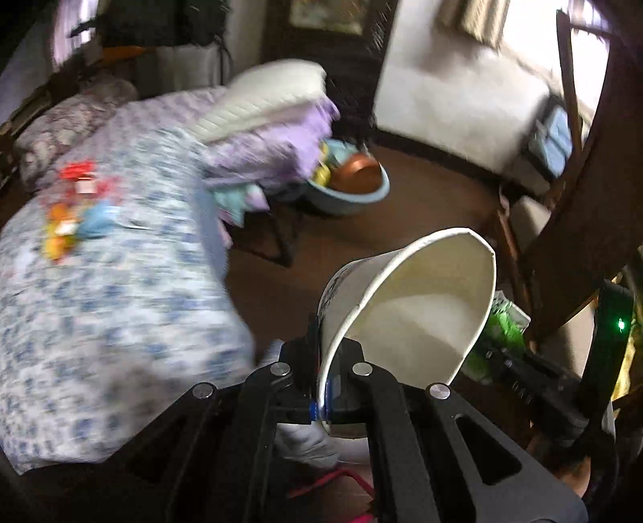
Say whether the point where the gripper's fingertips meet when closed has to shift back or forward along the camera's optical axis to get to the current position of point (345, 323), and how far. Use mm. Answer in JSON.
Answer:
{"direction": "back", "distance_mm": 53}

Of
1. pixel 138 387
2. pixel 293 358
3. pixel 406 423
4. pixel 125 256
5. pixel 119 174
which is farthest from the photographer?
pixel 119 174

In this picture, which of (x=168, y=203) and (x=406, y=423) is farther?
(x=168, y=203)

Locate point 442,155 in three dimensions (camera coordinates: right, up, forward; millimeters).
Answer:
(767, 651, 1352)

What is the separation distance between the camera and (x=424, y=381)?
4.63 inches

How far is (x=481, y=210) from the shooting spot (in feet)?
3.97

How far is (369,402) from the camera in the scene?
6.3 cm

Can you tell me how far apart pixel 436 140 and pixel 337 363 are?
1595mm

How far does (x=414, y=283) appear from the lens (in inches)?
5.18

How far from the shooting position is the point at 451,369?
0.362 feet

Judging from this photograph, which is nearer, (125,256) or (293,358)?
(293,358)

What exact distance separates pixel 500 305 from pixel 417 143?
145.1 centimetres

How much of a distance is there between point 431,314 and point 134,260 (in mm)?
259

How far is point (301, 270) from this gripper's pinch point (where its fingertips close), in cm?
68.7

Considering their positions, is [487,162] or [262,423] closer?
[262,423]

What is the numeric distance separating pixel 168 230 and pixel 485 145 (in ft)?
5.57

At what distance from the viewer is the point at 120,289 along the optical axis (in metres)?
0.17

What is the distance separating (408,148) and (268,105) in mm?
1185

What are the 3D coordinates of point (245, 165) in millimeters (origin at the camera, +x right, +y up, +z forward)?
(-163, 198, 486)

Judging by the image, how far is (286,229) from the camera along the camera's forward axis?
0.90m

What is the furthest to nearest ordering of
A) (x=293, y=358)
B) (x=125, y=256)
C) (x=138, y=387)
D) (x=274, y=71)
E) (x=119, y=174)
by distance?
(x=274, y=71)
(x=119, y=174)
(x=125, y=256)
(x=138, y=387)
(x=293, y=358)

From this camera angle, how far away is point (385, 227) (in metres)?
0.99

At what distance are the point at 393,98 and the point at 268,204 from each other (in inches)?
43.51

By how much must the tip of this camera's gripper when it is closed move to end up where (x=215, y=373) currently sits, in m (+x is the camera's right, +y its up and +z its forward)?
(-0.079, -0.051, 0.027)

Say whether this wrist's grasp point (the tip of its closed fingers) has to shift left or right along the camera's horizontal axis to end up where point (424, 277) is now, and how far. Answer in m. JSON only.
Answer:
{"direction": "right", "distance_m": 0.057}

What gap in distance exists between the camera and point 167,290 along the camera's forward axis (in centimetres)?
18.5

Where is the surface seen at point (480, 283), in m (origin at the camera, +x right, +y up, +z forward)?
(0.084, -0.013, 0.112)
